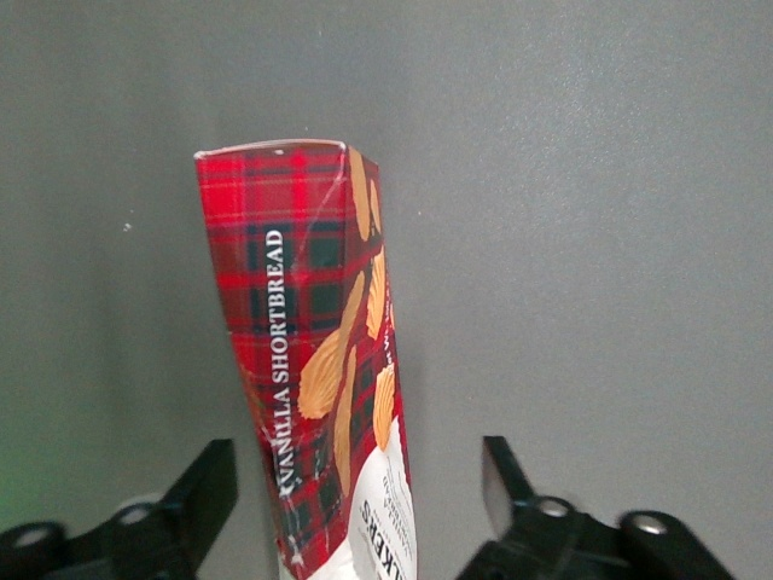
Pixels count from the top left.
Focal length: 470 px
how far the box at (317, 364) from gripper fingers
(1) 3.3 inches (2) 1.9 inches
(2)
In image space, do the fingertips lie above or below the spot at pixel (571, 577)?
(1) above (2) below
(1)
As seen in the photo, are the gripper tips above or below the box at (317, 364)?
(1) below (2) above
(1)
